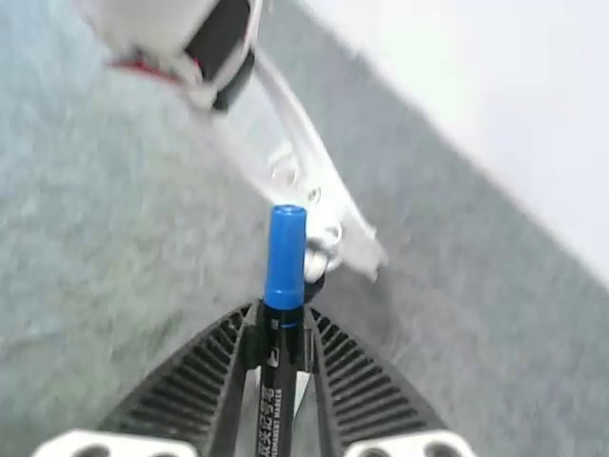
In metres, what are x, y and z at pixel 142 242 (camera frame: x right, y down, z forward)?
(-0.132, 0.010, 0.332)

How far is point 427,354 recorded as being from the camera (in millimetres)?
333

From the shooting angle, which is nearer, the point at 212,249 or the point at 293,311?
the point at 293,311

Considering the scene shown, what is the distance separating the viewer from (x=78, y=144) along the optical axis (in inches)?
14.84

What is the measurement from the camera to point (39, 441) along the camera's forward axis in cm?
24.2

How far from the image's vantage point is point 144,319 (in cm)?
29.6

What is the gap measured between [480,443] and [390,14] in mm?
441

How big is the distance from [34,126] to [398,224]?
1.105ft

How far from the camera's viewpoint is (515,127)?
17.33 inches

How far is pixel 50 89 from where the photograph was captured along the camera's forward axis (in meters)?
0.407

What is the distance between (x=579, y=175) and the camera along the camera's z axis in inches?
16.29

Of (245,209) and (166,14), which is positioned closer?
(166,14)

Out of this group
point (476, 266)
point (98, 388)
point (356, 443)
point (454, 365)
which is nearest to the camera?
point (356, 443)

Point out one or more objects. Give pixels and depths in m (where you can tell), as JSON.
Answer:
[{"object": "pouch", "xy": [296, 143]}, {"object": "pen", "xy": [284, 258], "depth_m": 0.122}]

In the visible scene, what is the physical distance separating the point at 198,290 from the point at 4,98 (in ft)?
0.866

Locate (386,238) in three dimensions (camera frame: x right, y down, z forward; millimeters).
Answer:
(67, 9, 393)

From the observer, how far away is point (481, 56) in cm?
43.6

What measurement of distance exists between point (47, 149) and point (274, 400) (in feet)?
1.133
